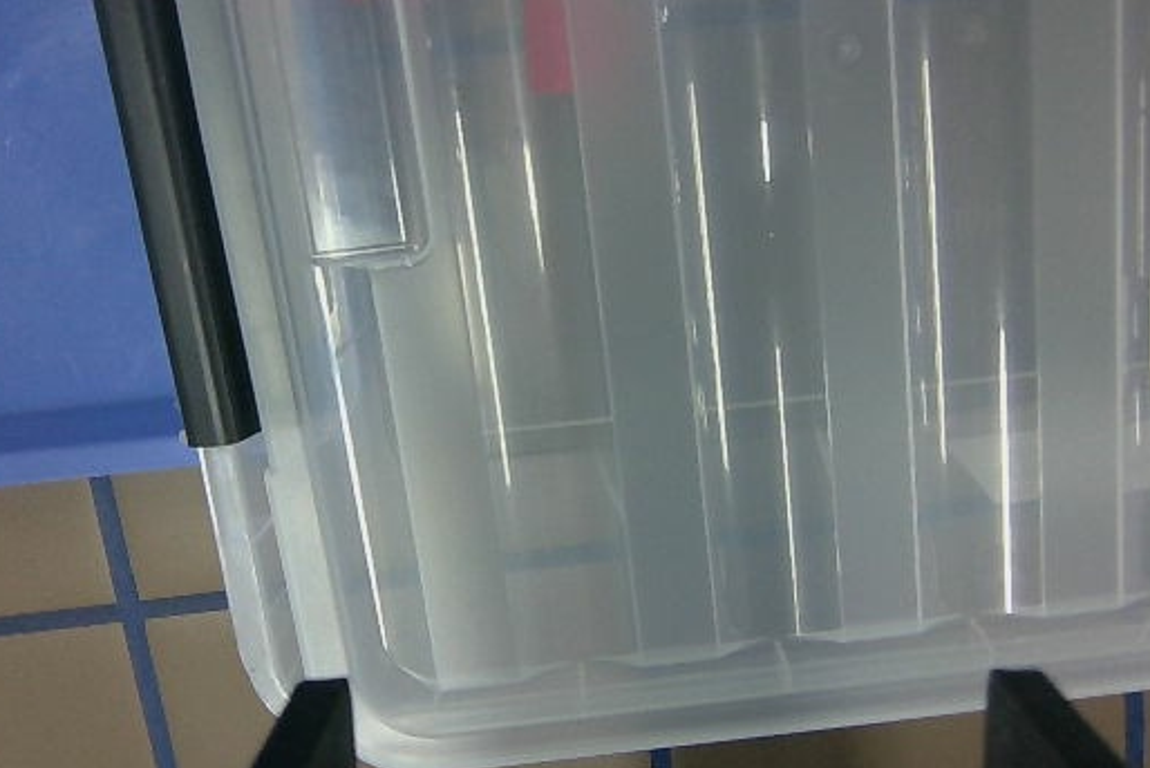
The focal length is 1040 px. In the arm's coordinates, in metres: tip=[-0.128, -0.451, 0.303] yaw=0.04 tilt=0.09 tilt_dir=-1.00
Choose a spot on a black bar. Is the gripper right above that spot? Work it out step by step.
Black bar: pixel (202, 377)
Going straight down, the gripper lands at: (583, 324)
Gap right in the image ≈ -0.107 m
Gap up in the image ≈ 0.022 m, ignoring height (the point only appears below the landing spot because of the viewpoint)
Image right, in the arm's axes = (cos(yaw), sin(yaw)) = (cos(0.04), sin(0.04)) = (0.999, 0.040)
Image up, in the arm's axes = (-sin(yaw), cos(yaw)) = (-0.040, 0.999)
Move = gap right * image right + gap up * image up = -0.107 * (0.999, 0.040) + 0.022 * (-0.040, 0.999) = (-0.108, 0.018) m
Target = tip + move = (-0.128, -0.451) + (-0.108, 0.018) = (-0.236, -0.433) m
Length of the move = sqrt((-0.108)^2 + 0.018^2) = 0.109 m
Lined up (within 0.02 m)? 0.109 >= 0.02, so no
